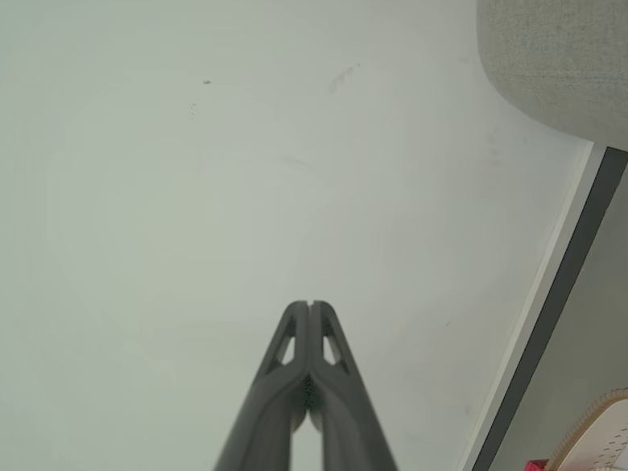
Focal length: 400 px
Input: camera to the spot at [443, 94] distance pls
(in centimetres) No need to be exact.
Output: 54 centimetres
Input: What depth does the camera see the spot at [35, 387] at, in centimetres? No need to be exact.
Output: 65 centimetres
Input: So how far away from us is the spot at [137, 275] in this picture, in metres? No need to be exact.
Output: 0.59 metres
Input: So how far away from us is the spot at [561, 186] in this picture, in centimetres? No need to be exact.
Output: 59 centimetres
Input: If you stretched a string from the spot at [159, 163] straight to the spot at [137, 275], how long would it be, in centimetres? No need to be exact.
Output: 18 centimetres
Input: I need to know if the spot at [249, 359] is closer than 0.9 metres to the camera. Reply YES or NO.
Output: YES
